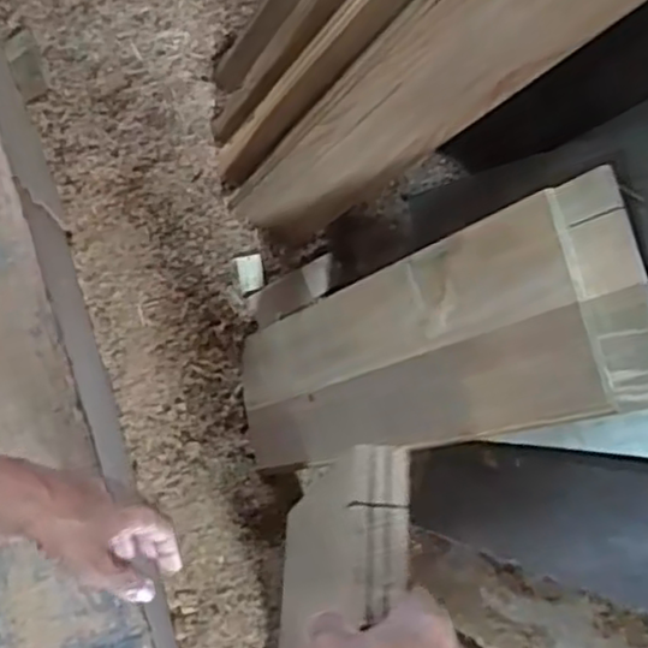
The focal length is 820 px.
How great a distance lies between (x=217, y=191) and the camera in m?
1.132

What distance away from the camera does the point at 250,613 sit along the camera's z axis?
113.2 centimetres

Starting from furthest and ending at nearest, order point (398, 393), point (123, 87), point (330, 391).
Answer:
point (123, 87) → point (330, 391) → point (398, 393)

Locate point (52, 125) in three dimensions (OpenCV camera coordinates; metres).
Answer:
(-0.368, -0.269, 1.065)

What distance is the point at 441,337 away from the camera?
2.673 feet

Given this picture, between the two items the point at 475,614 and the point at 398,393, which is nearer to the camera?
the point at 398,393

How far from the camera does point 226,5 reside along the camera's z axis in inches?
42.87

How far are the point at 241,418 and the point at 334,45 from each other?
1.775 ft

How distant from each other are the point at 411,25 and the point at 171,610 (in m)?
0.804

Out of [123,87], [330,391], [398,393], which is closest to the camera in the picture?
[398,393]

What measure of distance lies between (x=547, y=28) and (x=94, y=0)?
69.5 cm

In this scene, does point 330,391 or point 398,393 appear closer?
point 398,393

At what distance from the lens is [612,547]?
2.439 ft

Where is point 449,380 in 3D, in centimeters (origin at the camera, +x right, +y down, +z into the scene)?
(11.9, 5.3, 81.1)

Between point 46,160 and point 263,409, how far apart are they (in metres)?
0.453

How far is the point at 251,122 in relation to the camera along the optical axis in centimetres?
103.2

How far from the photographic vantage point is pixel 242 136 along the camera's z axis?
3.488 feet

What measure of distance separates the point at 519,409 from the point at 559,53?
30.4 centimetres

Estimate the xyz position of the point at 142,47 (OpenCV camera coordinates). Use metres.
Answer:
(-0.250, -0.381, 1.086)

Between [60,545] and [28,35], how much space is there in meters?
0.774

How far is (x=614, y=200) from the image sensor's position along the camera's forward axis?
2.174 ft

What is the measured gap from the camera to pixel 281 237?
3.705ft
